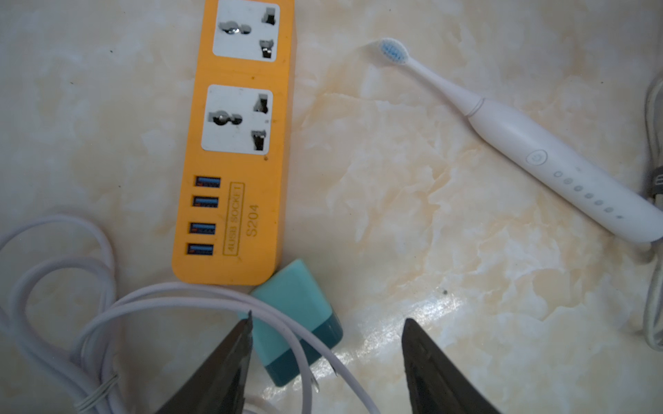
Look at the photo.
Forward gap along the approach axis between gripper tips and the orange power strip? (in mm)
=> 56 millimeters
how far should the hand go to the side and up or down to be in front of the orange power strip
(in mm)
=> 49 millimeters to the left and 56 millimeters up
How far in the gripper's pointing direction does the teal charger block lie beyond the fingertips? (in mm)
=> 18 millimeters
